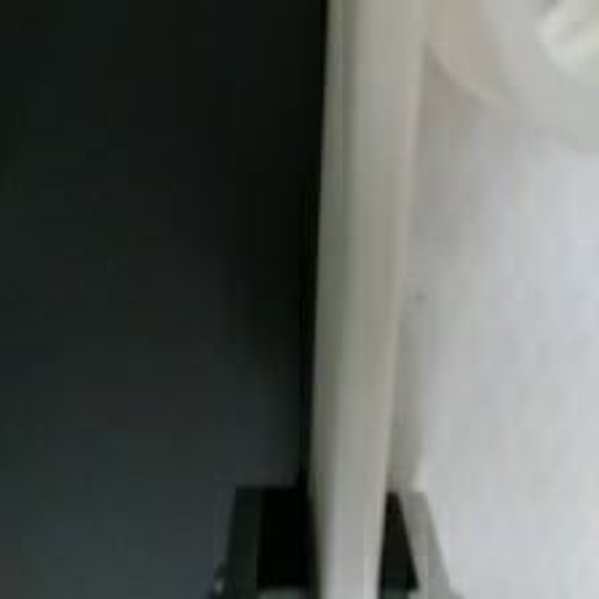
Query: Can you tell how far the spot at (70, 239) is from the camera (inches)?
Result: 4.0 inches or so.
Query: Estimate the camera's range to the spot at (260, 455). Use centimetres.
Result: Somewhere near 11.1 centimetres.
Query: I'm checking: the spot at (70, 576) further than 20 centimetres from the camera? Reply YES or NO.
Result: NO.
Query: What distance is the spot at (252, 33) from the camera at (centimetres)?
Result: I'd say 9.0 centimetres.
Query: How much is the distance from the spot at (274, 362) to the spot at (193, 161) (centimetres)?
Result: 3.3 centimetres
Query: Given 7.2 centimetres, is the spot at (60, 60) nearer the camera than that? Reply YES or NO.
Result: NO.
